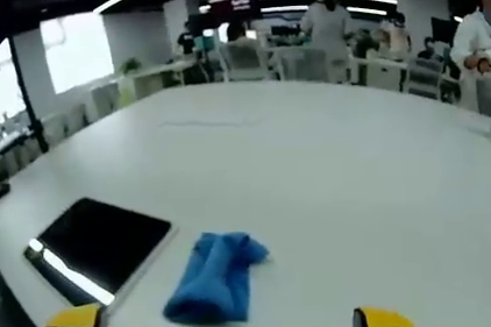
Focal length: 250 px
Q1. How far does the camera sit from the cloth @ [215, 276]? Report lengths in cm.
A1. 19.3 centimeters

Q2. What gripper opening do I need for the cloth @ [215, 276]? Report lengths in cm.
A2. 6.3 centimeters

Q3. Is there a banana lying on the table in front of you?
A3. No, there isn't.

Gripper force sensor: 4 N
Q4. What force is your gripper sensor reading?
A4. My gripper force sensor reads 4 N.

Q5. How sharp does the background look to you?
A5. Rather soft and blurry.

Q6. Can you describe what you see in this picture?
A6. A crumpled blue cloth and a dark-screened tablet lie on a large white table in an office, with people and chairs in the background.

